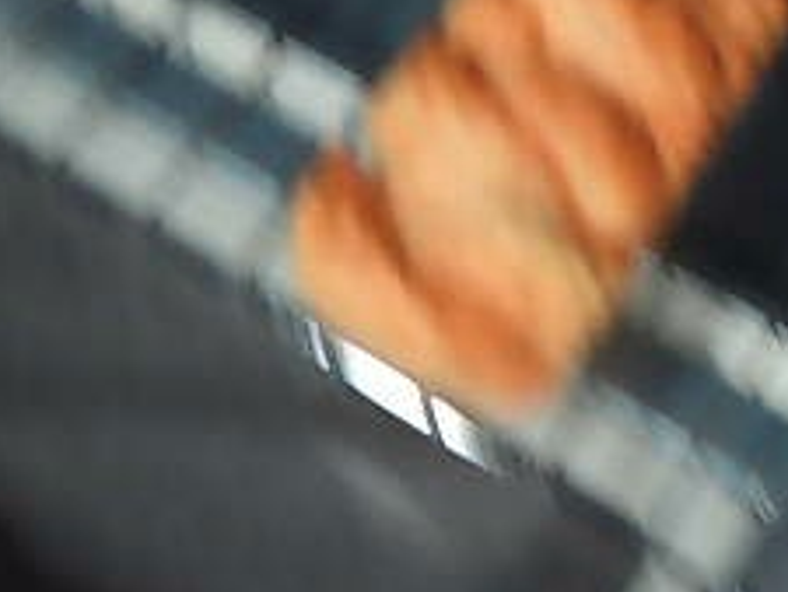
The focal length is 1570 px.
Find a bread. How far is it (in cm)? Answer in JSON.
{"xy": [537, 141], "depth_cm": 26.3}
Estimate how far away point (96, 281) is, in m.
0.374
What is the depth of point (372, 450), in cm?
35.8
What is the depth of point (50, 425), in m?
0.359
